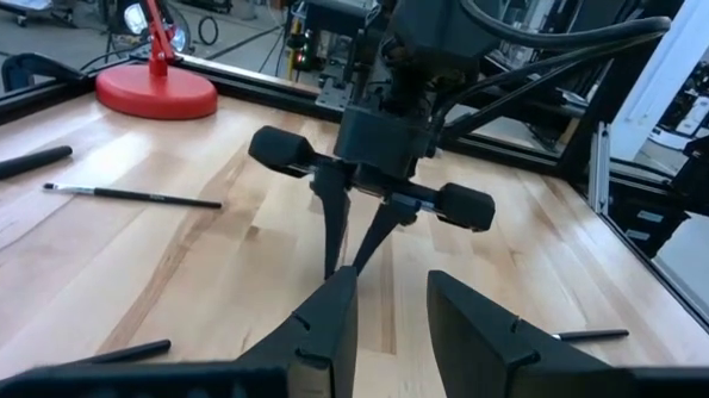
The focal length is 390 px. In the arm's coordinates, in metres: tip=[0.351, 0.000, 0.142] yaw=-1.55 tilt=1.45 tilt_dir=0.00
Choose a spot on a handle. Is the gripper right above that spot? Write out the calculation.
Handle: at (16, 166)
Spot straight below the gripper: below the image
Offset right in the image: about -0.284 m
Offset up in the image: about 0.214 m
Image right, in the arm's axes = (cos(yaw), sin(yaw)) = (cos(-1.55), sin(-1.55)) = (0.021, -1.000)
Image up, in the arm's axes = (-sin(yaw), cos(yaw)) = (1.000, 0.021)
Move = offset right * image right + offset up * image up = -0.284 * (0.021, -1.000) + 0.214 * (1.000, 0.021) = (0.208, 0.288) m
Target = tip + move = (0.351, 0.000) + (0.208, 0.288) = (0.559, 0.288) m
Length of the move = sqrt(0.208^2 + 0.288^2) = 0.355 m
Lined up (within 0.02 m)? 0.355 >= 0.02, so no
